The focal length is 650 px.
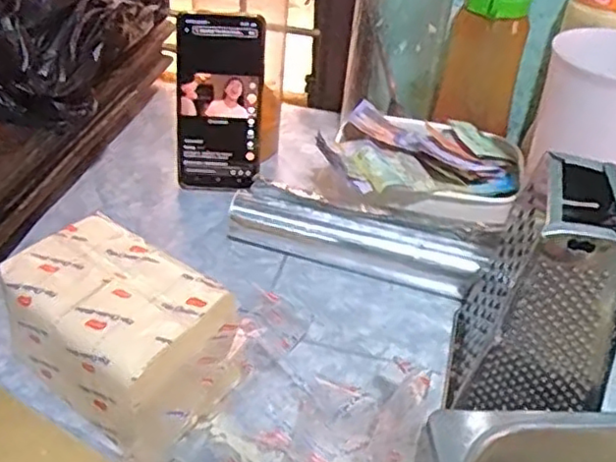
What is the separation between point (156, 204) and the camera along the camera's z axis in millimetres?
601

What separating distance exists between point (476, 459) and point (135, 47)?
0.485 metres

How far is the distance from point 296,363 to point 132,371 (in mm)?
140

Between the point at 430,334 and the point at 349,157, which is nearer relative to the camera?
the point at 430,334

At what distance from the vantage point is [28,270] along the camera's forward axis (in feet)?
1.368

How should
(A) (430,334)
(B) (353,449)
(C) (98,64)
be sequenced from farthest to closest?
(C) (98,64), (A) (430,334), (B) (353,449)

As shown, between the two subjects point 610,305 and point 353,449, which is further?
point 353,449

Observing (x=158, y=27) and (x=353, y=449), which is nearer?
(x=353, y=449)

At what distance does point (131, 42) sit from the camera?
622mm

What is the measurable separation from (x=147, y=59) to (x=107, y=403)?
419 millimetres

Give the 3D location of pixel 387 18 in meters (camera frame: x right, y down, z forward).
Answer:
(0.079, -0.214, 0.642)

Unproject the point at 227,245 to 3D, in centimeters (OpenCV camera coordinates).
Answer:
(-7.0, 1.1, 56.6)

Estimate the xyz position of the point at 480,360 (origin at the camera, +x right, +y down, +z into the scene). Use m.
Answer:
(0.102, 0.075, 0.410)

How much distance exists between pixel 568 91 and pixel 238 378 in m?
0.298

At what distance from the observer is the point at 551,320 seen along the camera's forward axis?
37.7 cm

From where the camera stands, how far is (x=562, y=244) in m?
0.349

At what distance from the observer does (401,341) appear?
49.9 centimetres

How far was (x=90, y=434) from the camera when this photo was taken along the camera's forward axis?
0.418 metres

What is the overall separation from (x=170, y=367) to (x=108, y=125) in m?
0.359

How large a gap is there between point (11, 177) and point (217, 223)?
0.179 metres

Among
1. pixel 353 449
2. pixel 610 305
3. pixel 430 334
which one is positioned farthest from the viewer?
pixel 430 334

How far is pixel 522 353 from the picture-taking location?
396 mm

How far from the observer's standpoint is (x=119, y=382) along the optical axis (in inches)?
14.52
